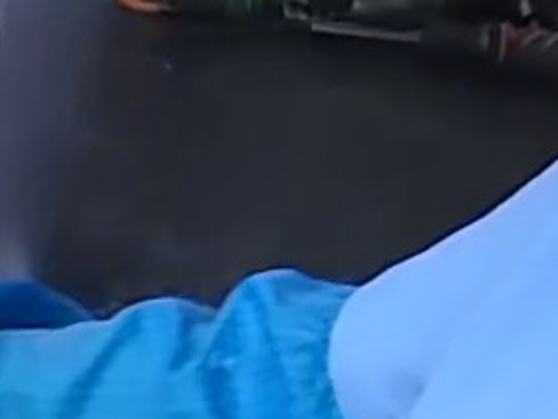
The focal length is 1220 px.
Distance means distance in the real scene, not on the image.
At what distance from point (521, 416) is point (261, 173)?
51.8 centimetres

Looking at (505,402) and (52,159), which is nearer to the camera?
(505,402)

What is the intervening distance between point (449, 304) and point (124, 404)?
0.463 ft

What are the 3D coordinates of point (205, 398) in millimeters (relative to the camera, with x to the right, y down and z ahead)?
(-26, 67, 438)

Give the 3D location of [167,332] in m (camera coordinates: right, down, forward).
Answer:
(-0.043, 0.047, 0.469)

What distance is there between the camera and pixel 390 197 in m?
0.844

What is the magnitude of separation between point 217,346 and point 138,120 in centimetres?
40.2

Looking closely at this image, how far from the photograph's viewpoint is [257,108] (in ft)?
2.753

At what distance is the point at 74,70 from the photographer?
0.831 m

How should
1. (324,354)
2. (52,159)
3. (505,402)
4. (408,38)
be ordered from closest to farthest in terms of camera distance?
1. (505,402)
2. (324,354)
3. (52,159)
4. (408,38)

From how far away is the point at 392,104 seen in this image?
853 mm

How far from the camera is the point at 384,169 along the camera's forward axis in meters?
0.843

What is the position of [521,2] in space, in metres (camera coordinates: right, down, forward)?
(0.184, -0.157, 0.929)

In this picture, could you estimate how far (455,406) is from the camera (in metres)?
0.345

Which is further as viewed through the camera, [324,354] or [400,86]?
[400,86]

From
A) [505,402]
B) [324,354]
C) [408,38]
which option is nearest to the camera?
[505,402]

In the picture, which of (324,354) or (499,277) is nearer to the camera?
(499,277)

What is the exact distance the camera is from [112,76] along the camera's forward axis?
840 mm

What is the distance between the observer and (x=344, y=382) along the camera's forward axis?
40.3cm

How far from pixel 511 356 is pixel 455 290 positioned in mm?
45

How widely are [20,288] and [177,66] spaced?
365 millimetres

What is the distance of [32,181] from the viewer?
0.782 m

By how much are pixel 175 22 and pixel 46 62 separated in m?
0.104
